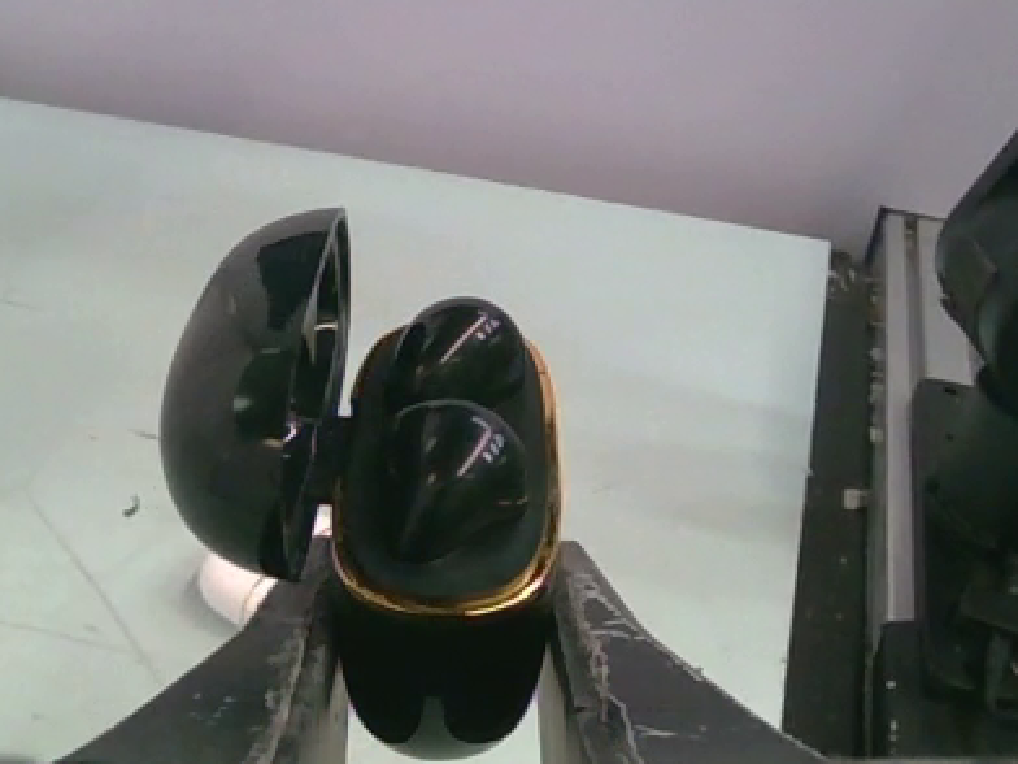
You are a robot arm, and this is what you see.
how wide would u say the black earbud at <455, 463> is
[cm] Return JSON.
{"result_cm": 1.4}
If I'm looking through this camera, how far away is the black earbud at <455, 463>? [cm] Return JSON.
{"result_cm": 10.6}
